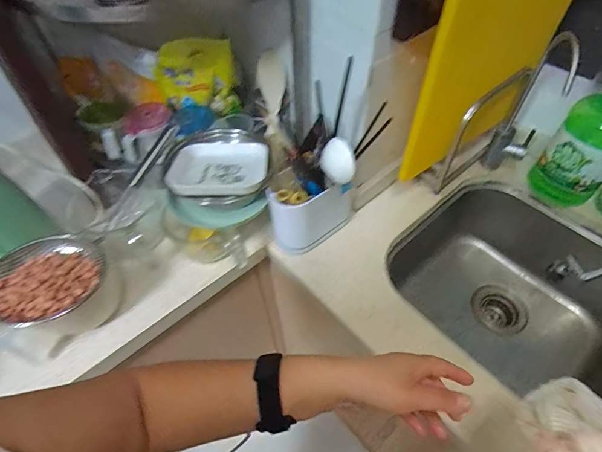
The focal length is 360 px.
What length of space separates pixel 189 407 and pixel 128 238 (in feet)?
1.161

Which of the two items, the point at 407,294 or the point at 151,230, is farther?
the point at 407,294

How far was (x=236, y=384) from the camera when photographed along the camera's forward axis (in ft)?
1.080

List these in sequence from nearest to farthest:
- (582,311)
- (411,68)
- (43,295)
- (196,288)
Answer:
(43,295) → (411,68) → (196,288) → (582,311)

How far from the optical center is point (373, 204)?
2.363 ft

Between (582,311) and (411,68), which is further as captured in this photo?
(582,311)

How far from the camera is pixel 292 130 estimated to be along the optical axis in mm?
687

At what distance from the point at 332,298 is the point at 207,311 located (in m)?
0.269

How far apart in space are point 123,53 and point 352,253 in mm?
538

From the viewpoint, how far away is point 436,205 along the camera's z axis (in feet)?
2.382

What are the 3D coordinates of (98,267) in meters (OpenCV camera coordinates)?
(-0.303, 0.063, 0.536)

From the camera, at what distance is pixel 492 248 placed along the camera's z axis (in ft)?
2.908

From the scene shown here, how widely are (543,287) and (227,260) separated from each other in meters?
0.722

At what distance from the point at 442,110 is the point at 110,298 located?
1.973 ft

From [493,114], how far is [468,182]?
14.1 centimetres

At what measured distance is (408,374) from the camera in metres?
0.329

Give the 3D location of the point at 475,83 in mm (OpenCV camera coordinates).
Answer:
(274, -225, 564)

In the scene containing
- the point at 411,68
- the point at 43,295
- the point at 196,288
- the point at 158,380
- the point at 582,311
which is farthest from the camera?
the point at 582,311

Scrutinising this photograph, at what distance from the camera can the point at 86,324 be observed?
562 mm

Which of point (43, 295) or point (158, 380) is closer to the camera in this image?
point (158, 380)

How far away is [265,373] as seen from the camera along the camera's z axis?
0.332 meters

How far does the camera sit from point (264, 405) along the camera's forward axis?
0.332 m

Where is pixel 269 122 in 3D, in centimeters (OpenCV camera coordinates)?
(-6.0, -19.6, 67.8)
